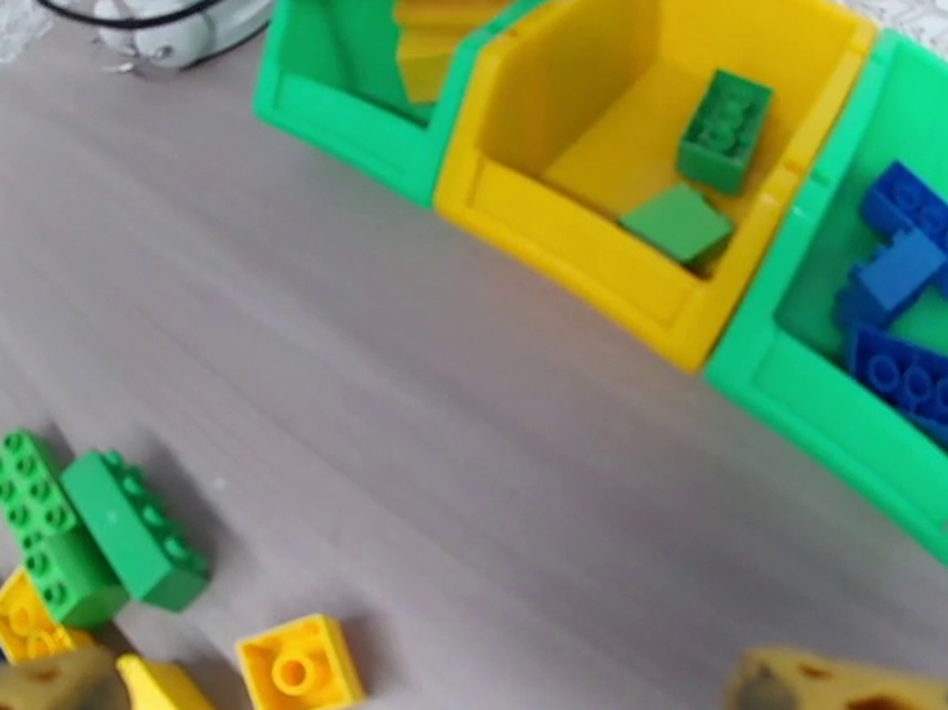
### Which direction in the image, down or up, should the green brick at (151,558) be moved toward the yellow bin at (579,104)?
up

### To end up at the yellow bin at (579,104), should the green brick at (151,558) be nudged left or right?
right

